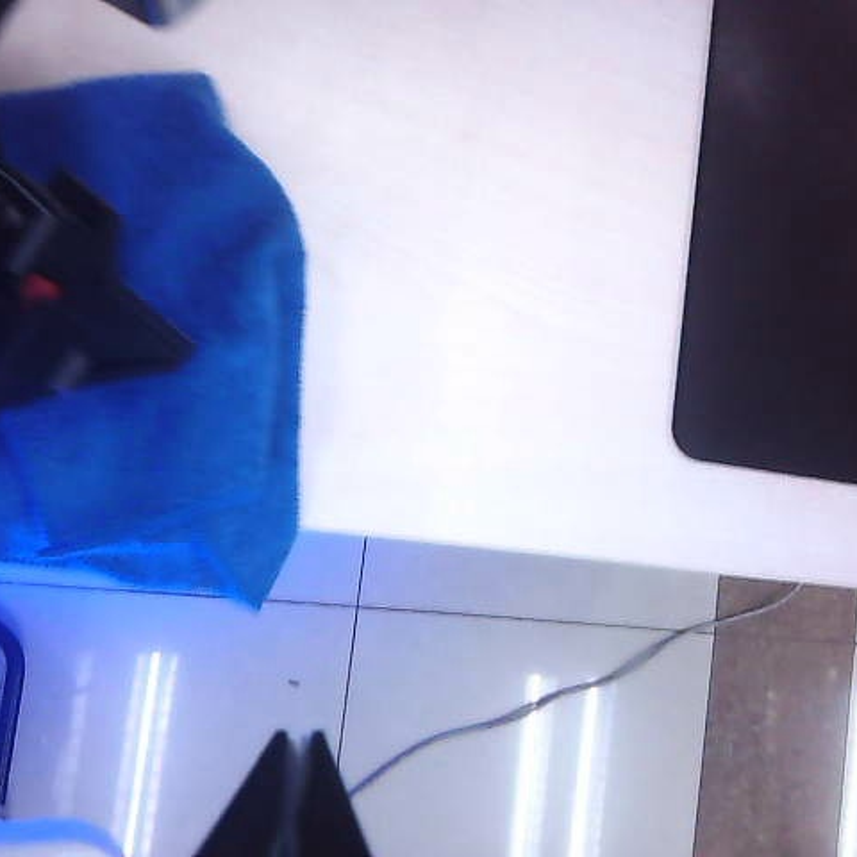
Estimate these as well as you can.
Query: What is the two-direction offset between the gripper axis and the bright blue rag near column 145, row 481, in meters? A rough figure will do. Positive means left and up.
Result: 0.07, -0.08
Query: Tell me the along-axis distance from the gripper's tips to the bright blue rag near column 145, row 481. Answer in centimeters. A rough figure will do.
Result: 17
